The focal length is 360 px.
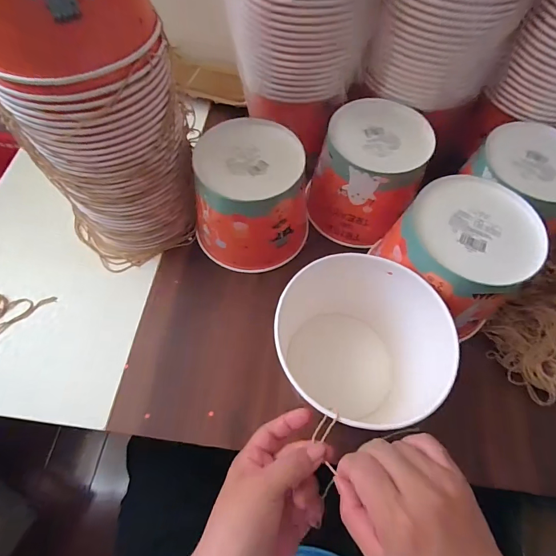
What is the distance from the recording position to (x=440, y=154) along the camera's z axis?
512 millimetres

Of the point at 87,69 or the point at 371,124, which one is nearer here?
the point at 87,69

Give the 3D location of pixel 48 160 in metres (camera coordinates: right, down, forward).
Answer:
(-0.242, -0.124, 0.377)

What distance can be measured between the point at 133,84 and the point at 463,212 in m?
0.35

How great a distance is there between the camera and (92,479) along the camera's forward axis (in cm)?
97.5

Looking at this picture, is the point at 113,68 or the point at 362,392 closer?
the point at 113,68

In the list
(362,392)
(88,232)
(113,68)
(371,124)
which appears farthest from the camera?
(88,232)

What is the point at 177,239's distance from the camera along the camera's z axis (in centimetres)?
52.2

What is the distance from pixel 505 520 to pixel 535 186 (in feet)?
1.50

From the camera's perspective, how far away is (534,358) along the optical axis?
428 mm

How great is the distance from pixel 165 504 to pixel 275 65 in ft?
1.94

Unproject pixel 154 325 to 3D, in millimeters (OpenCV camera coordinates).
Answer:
(-160, 61, 464)

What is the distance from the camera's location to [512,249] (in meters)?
0.35

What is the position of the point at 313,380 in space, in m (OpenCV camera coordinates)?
(0.041, 0.117, 0.407)

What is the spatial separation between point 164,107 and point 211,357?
0.29 metres

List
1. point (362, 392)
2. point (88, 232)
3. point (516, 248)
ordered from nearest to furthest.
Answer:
1. point (516, 248)
2. point (362, 392)
3. point (88, 232)

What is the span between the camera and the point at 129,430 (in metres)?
0.40

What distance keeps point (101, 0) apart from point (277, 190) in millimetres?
221

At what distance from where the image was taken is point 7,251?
0.50 metres

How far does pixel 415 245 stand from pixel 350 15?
0.25 metres

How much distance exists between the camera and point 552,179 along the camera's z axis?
0.42 meters

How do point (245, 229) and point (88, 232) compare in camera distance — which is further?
point (88, 232)

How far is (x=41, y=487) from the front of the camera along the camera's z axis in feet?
2.98
